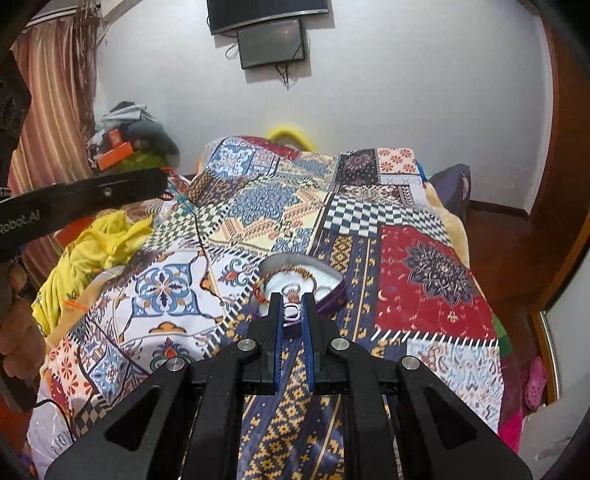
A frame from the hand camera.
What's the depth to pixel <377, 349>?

18.2 cm

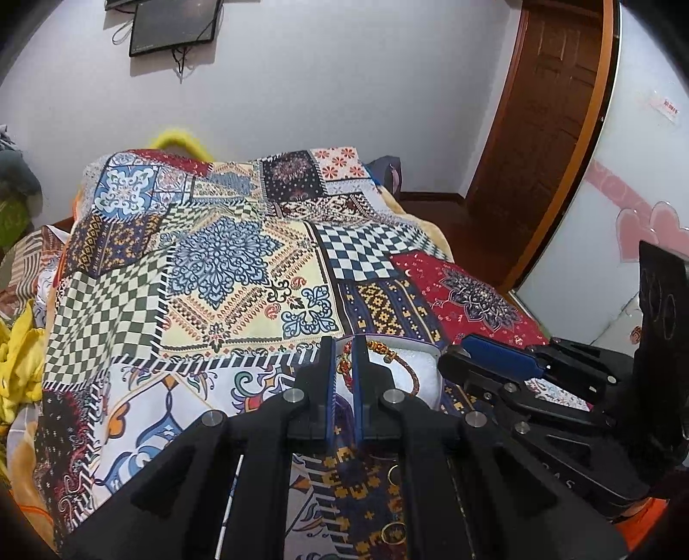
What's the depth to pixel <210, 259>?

25.1 cm

